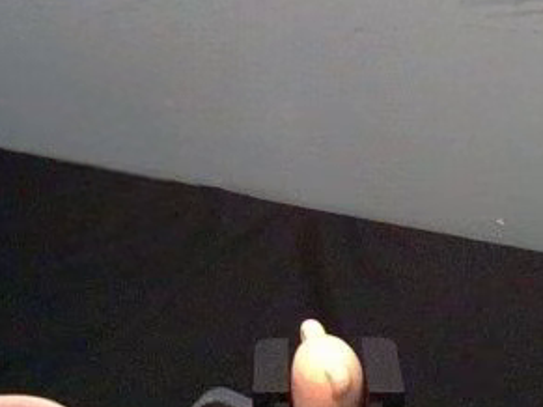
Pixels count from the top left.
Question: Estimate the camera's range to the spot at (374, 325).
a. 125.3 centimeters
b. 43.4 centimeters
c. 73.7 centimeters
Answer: b

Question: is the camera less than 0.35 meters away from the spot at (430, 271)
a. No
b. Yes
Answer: a

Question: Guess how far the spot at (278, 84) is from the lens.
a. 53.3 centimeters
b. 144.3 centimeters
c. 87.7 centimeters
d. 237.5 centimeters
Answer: a

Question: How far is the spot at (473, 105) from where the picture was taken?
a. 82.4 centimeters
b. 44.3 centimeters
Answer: b

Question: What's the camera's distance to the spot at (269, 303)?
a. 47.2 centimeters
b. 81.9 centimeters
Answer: a

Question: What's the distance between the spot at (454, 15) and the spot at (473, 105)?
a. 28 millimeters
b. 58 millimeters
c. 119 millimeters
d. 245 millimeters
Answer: b

